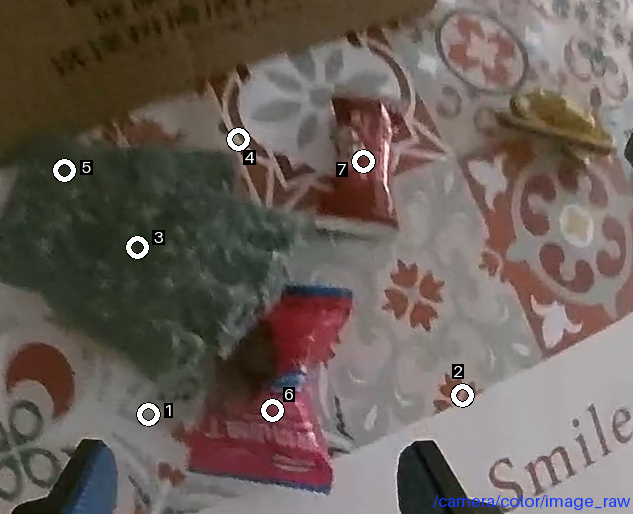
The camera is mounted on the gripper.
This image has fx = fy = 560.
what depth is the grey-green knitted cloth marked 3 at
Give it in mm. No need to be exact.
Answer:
~204 millimeters
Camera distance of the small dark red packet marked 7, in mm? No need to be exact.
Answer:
~228 millimeters
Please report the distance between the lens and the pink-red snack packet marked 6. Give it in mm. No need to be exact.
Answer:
~195 millimeters
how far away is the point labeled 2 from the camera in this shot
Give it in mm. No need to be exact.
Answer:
~228 millimeters
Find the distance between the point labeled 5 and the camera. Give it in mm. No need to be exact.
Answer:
~214 millimeters
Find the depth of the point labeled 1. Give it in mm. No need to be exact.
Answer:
~216 millimeters
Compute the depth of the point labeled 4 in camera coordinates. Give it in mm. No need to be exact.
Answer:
~246 millimeters
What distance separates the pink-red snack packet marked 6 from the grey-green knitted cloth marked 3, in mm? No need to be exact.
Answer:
~80 millimeters
